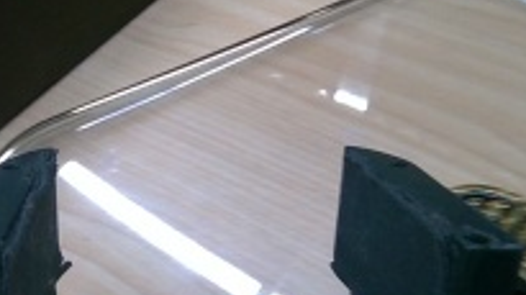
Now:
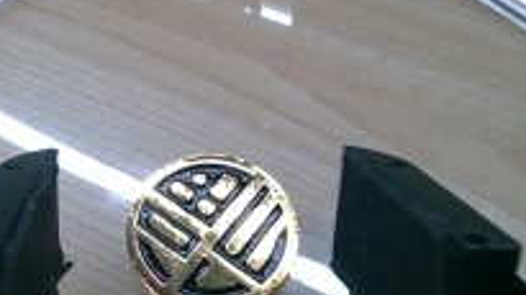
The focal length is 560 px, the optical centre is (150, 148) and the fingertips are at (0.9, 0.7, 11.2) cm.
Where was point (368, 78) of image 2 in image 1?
out of view
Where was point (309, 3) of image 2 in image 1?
[516, 80]
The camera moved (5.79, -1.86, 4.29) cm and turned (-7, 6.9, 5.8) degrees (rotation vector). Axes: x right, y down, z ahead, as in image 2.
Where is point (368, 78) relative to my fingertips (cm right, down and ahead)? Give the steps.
Match in image 1: out of view, so can't triangulate
Estimated depth ≈ 15.9 cm
Right of the camera = (x − centre x) × depth ÷ focal length = (368 − 150) × 15.9 ÷ 560 = 6.2 cm
Down from the camera = (y − centre y) × depth ÷ focal length = (78 − 148) × 15.9 ÷ 560 = -2.0 cm
From the fingertips = (right, down, depth) − fingertips = (6.2, -2.0, 15.9) − (0.9, 0.7, 11.2) = (5.3, -2.7, 4.7) cm
Between the fingers? no
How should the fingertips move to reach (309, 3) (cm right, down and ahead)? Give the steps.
Match in image 1: (516, 80)
Lens distortion: small
Without the rotation = (516, 80) rotated by (7, -6.9, -5.8) degrees = (423, -16)
Shift in x = 423 − 309 = 114 px
Pixels from centre = 423 − 150 = 273 px
Depth = (focal length × move right − pixels from centre × move ahead) ÷ shift = (560 × 5.79 − 273 × 4.29) ÷ 114 = (3242.4 − 1171.17) ÷ 114 = 2071.23 ÷ 114 = 18.2 cm
Right of the camera = (x − centre x) × depth ÷ focal length = (309 − 150) × 18.2 ÷ 560 = 5.2 cm
Down from the camera = (y − centre y) × depth ÷ focal length = (3 − 148) × 18.2 ÷ 560 = -4.7 cm
From the fingertips = (right, down, depth) − fingertips = (5.2, -4.7, 18.2) − (0.9, 0.7, 11.2) = (4.3, -5.4, 7.0) cm
Between the fingers? no
